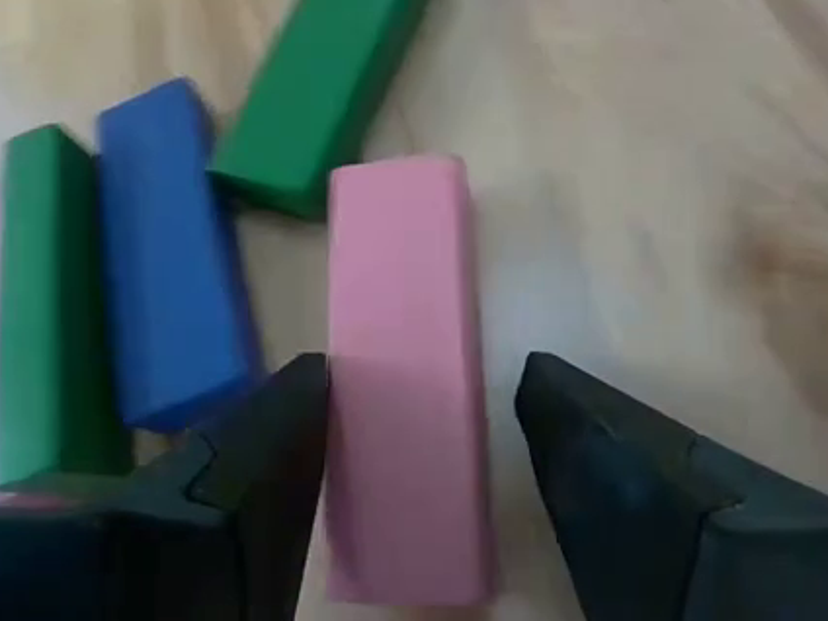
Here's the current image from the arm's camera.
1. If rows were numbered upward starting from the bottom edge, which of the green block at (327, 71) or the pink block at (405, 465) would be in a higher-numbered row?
The green block.
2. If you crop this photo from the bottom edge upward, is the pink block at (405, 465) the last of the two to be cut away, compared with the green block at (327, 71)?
No.
